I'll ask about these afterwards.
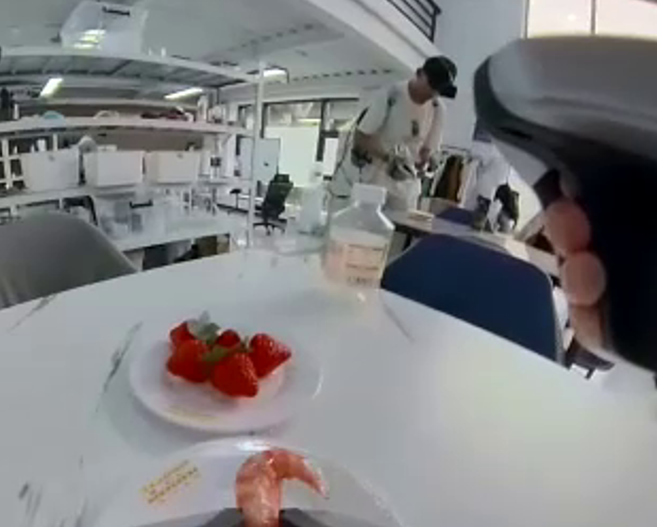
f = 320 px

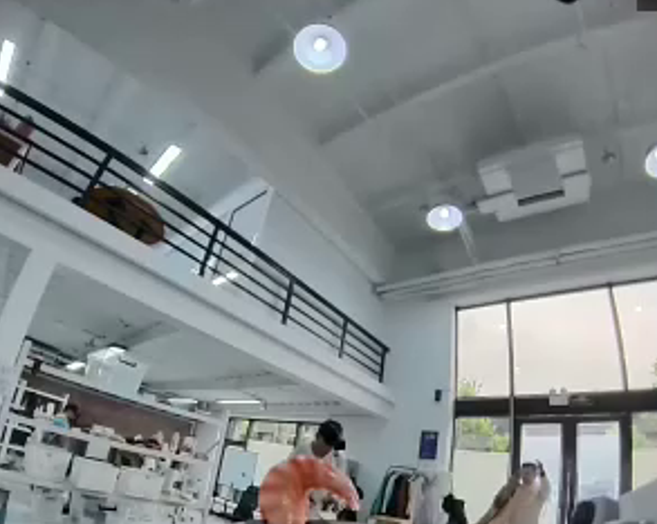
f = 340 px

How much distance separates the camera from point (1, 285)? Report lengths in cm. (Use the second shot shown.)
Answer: Roughly 276.0 cm
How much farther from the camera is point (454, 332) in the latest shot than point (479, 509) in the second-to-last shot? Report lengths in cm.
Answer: 548.8 cm
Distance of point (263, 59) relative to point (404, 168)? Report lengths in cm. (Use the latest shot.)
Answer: Roughly 263.7 cm
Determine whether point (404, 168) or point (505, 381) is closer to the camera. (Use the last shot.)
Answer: Point (505, 381)
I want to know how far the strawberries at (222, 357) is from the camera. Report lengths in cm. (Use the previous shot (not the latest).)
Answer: Roughly 21.9 cm
